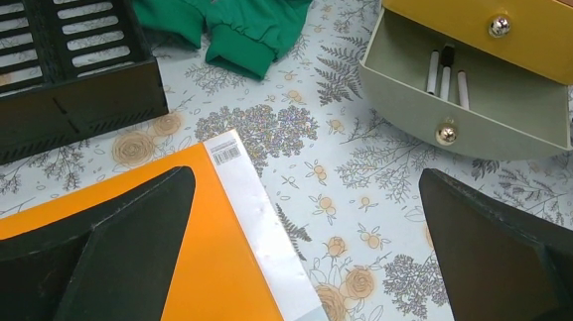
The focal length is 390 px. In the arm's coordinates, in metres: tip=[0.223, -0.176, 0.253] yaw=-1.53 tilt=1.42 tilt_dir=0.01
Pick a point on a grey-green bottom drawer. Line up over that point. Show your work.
Grey-green bottom drawer: pixel (517, 117)
Where the gripper would land: (253, 280)
Offset right in the image ≈ 0.275 m
Offset up in the image ≈ 0.177 m
Image right, in the arm's axes = (cos(yaw), sin(yaw)) = (cos(-1.53), sin(-1.53)) = (0.041, -0.999)
Image up, in the arm's axes = (-sin(yaw), cos(yaw)) = (0.999, 0.041)
Move = offset right × image right + offset up × image up = 0.275 × (0.041, -0.999) + 0.177 × (0.999, 0.041) = (0.188, -0.267) m
New position = tip + move = (0.223, -0.176) + (0.188, -0.267) = (0.411, -0.443) m
Length of the move = √(0.188² + (-0.267)²) = 0.327 m
Lined up before moving (within 0.02 m)? 0.327 ≥ 0.02, so no
